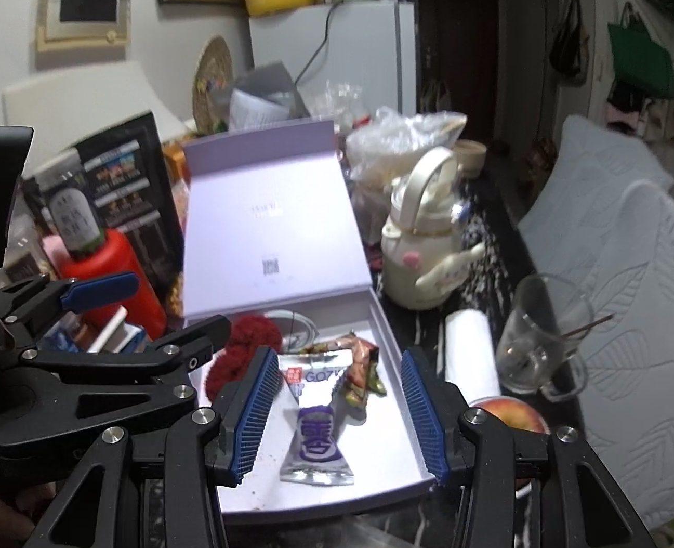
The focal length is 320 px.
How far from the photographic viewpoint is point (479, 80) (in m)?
2.863

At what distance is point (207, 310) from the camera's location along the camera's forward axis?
344mm

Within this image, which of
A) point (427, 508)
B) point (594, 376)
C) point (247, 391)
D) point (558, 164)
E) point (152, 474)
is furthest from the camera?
point (558, 164)

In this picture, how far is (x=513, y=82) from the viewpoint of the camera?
2.559 m

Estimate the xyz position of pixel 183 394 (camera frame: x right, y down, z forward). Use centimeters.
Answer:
(-5.0, 4.0, 9.2)

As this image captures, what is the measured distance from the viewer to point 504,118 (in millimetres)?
2950

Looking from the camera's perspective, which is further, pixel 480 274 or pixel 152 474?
pixel 480 274

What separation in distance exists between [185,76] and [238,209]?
56.4cm

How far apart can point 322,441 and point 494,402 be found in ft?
0.468

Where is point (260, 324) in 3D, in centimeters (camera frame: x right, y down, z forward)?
(-7.9, 5.2, 31.9)

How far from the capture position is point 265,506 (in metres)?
0.227

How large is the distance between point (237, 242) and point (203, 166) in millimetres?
146

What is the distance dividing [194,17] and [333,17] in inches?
15.90

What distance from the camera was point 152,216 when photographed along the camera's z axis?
1.264 feet

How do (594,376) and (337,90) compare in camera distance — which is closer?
(594,376)

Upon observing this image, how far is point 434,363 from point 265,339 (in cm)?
18.7

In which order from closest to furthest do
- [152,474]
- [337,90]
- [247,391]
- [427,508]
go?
[152,474]
[247,391]
[427,508]
[337,90]

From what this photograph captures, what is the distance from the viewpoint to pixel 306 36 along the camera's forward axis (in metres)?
0.764

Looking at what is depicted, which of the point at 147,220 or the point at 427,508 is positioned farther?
the point at 147,220

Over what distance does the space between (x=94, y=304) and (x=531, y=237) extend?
925mm

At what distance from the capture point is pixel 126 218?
36.7cm

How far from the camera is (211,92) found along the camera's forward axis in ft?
1.794

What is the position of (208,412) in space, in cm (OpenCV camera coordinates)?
(-3.6, 3.9, 7.8)
